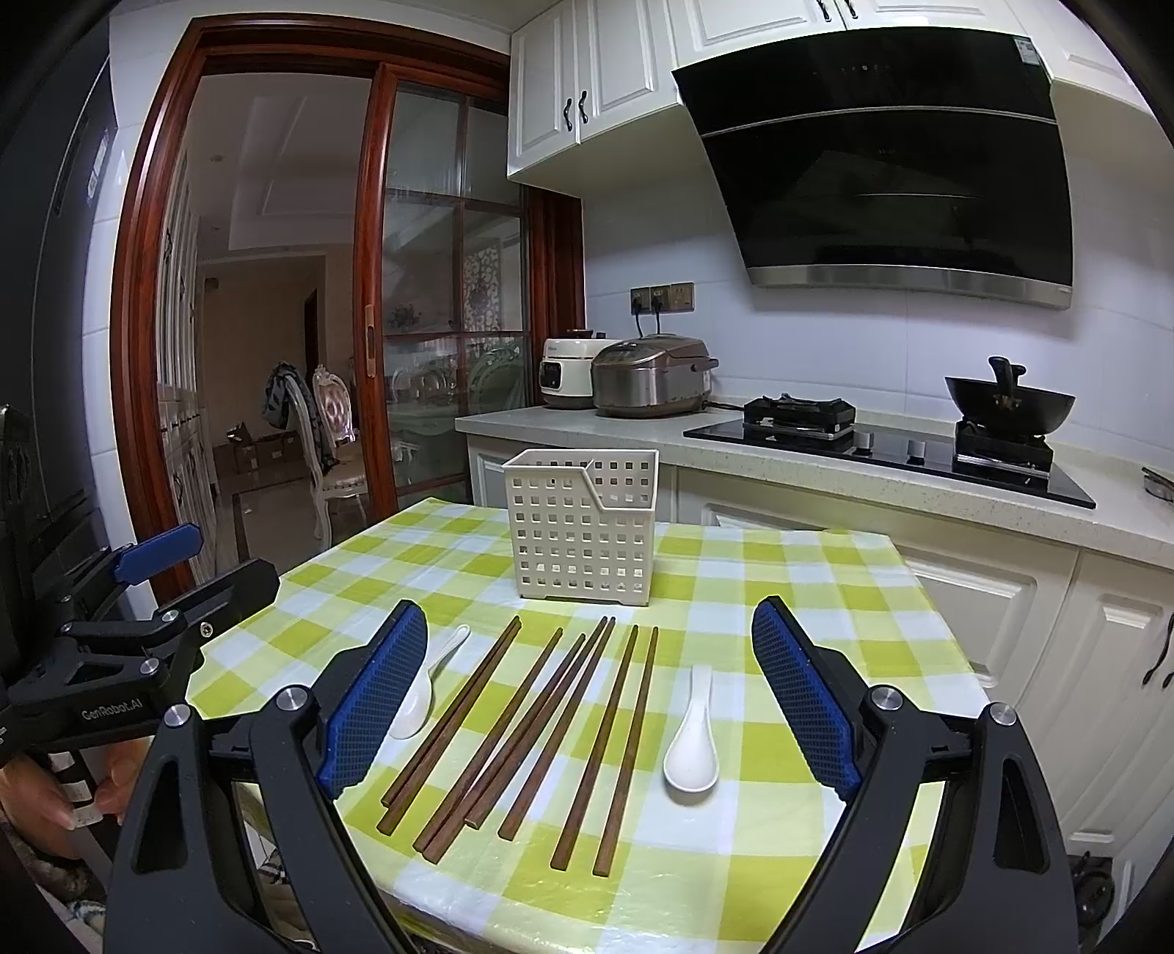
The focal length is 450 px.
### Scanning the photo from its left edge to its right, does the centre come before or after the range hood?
before

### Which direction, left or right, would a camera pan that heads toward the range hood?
right

